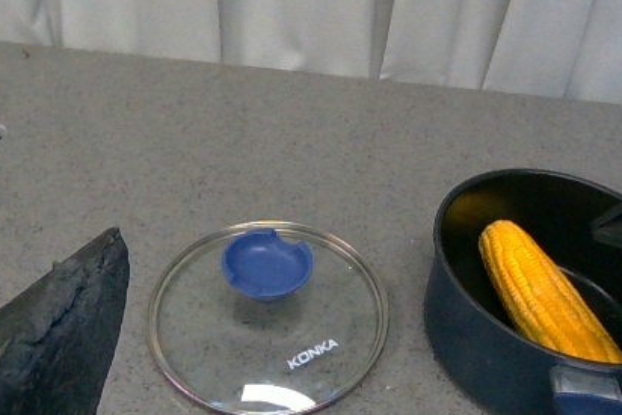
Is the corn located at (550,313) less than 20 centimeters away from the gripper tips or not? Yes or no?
no
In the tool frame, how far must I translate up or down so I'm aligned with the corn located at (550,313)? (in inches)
It's 8.5 inches down in the gripper's frame.
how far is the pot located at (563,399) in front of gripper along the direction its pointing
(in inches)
Around 4.7 inches to go.
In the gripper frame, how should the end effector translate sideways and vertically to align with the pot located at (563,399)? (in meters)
The gripper should go 0.115 meters right and 0.202 meters down.
